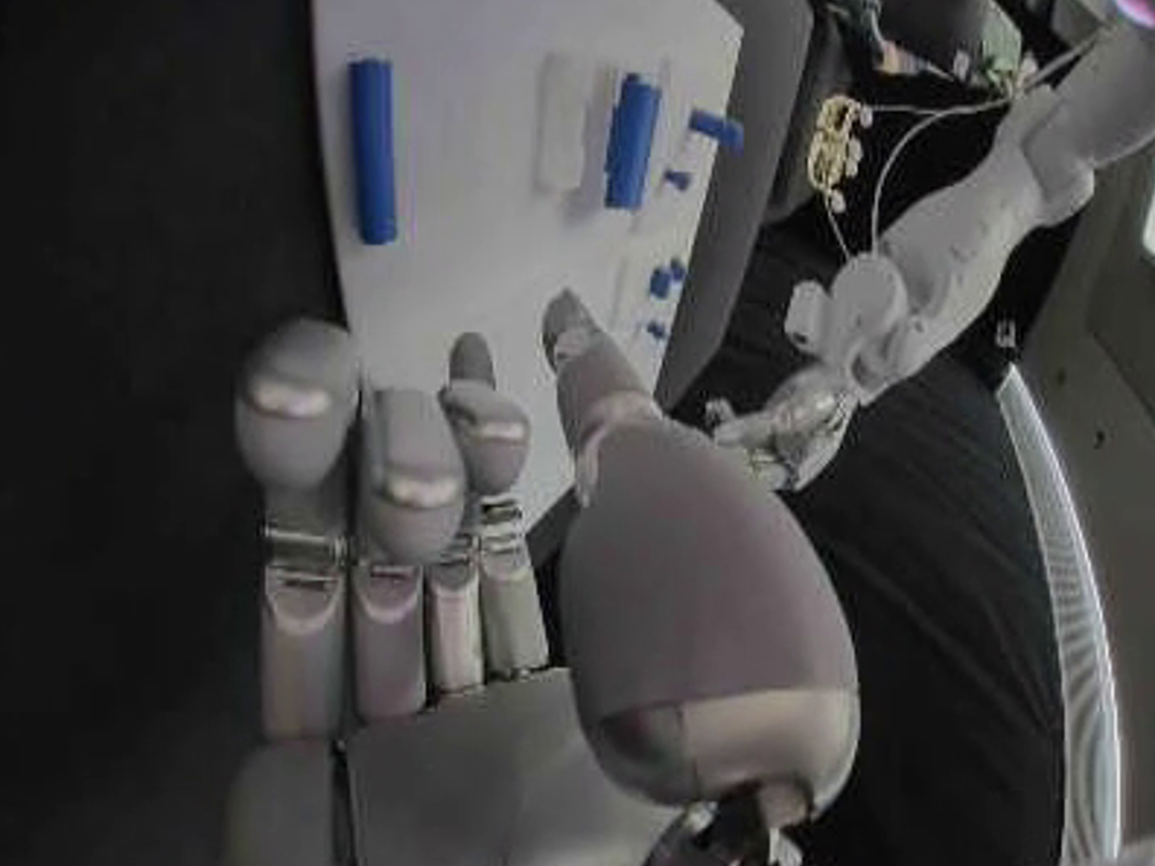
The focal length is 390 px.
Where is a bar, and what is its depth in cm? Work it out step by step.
Position in the image: (371, 150)
Edge pixels: (369, 59), (375, 243)
Span in the image = √((375 - 369)² + (243 - 59)²) = 184 px
Real span ≈ 5.0 cm
Depth = focal length · real span / span in the image = 390 · 5.0 / 184 = 10.6 cm
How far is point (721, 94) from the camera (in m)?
0.287
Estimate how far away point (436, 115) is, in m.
0.128
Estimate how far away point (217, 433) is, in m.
0.121
